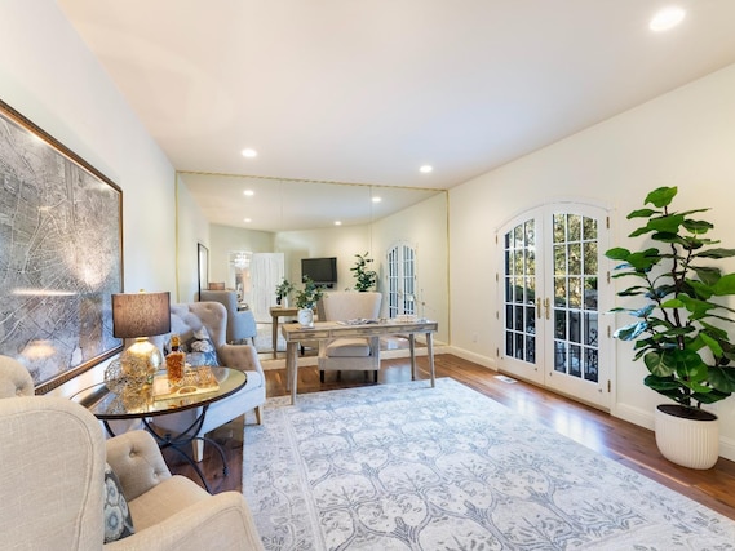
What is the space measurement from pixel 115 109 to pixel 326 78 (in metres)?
1.50

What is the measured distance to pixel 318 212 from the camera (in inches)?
209

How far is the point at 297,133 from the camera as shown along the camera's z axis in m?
3.40

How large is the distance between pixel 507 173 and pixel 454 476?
3.57m

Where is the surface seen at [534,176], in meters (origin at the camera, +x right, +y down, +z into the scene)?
(1.89, -1.13, 4.02)

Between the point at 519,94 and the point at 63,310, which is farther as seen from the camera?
the point at 519,94

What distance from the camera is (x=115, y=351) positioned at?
7.76ft

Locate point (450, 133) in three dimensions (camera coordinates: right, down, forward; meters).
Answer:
(0.80, -1.38, 3.45)

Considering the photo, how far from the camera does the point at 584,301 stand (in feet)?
11.6

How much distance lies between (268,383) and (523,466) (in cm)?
287

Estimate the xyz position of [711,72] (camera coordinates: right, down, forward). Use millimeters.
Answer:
(2410, -1423, 2493)

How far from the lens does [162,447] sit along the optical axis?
2228mm

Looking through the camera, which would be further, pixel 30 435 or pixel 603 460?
pixel 603 460

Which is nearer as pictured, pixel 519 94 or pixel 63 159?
pixel 63 159

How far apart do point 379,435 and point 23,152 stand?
8.77ft

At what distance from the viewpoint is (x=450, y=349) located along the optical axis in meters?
5.65

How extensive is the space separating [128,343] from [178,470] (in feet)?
3.02

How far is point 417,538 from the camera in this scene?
1.71 meters

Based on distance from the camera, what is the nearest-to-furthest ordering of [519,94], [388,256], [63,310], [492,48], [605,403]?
1. [63,310]
2. [492,48]
3. [519,94]
4. [605,403]
5. [388,256]

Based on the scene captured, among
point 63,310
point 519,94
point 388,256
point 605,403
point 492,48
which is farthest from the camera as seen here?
point 388,256

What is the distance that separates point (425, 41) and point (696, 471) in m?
3.20

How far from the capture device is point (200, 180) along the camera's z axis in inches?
184

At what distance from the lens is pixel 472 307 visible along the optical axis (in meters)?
5.14
